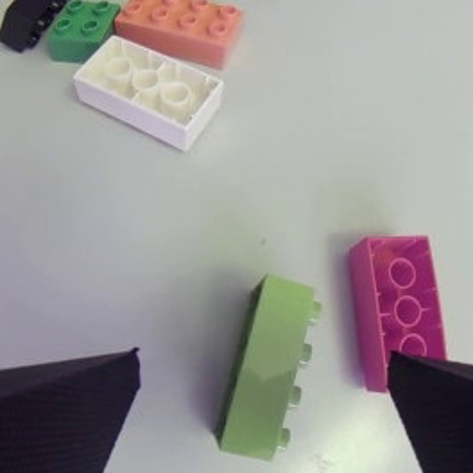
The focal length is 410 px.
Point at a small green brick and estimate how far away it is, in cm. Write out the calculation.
Location: (262, 395)
Edge pixels: (248, 455), (292, 281)
Span in the image = √((292 − 248)² + (455 − 281)²) = 179 px
Physical span ≈ 6.2 cm
Depth = focal length × physical span / span in the image = 410 × 6.2 / 179 = 14.2 cm
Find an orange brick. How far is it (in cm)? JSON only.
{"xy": [187, 27], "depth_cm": 17.6}
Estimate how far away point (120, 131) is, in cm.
17.8
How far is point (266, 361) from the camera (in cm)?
13.3
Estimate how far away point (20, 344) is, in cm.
14.4
